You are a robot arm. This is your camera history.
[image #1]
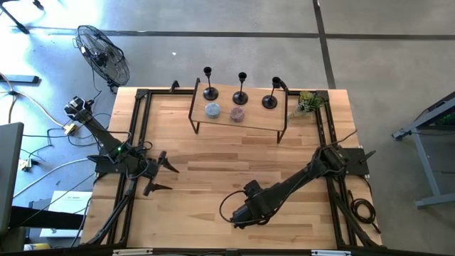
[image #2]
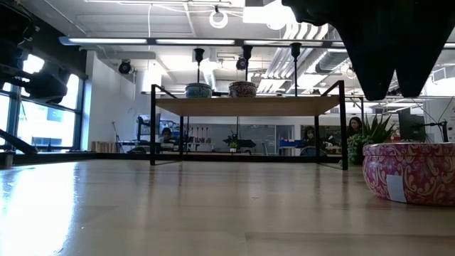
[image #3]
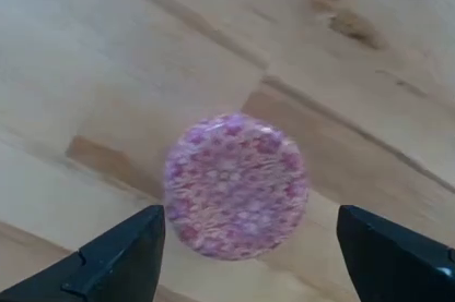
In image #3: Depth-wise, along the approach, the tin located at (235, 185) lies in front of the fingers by 33 mm.
